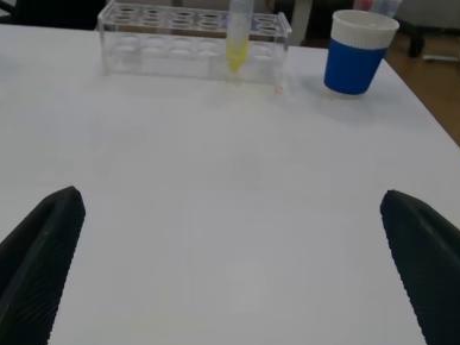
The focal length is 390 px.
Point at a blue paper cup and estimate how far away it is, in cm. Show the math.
Position in the image: (364, 30)
Edge pixels: (329, 49), (382, 56)
Size in the image = √((382 - 329)² + (56 - 49)²) = 53 px
Physical size ≈ 6.3 cm
Depth = focal length · physical size / size in the image = 390 · 6.3 / 53 = 46.4 cm
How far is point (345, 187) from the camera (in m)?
0.36
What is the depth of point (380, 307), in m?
0.27
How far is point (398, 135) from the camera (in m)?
0.44
